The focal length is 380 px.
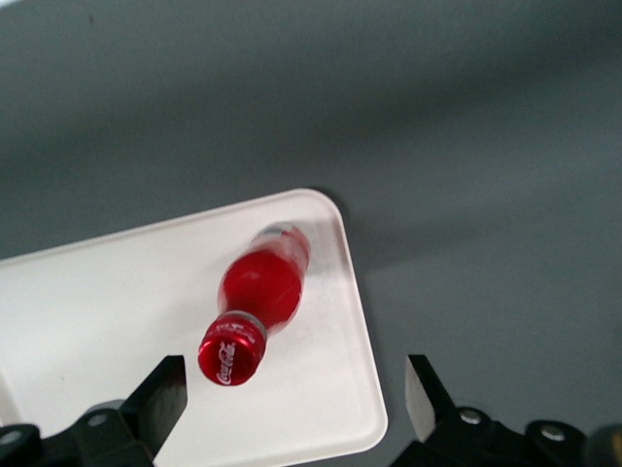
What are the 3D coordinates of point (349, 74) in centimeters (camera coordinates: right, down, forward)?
(2.8, -13.1, 30.6)

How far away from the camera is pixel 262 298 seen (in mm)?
213

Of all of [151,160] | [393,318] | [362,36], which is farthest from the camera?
[393,318]

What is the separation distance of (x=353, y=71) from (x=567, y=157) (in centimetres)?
19.7

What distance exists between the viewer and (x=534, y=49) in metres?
0.301

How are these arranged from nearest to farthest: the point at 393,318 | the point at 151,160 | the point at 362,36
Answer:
the point at 362,36, the point at 151,160, the point at 393,318

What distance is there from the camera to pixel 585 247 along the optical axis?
0.334 meters

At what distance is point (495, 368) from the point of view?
359 mm

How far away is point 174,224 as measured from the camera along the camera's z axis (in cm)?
33.1

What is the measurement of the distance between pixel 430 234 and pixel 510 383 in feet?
0.568

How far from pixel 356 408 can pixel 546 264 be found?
0.225m

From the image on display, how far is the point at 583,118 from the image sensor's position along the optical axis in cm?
31.1

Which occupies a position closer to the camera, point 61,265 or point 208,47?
point 208,47

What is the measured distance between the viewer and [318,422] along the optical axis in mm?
372

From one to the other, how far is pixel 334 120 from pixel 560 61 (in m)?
0.189

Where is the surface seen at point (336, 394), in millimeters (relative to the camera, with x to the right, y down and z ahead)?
(21, 157, 365)

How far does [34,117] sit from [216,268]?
198 mm

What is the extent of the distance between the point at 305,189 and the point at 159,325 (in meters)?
0.188

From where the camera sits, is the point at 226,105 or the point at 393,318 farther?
the point at 393,318

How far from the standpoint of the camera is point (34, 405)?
36.9cm

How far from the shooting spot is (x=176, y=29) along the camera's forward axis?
29.9cm

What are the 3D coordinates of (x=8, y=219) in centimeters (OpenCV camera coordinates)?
(-27.5, -1.3, 33.2)
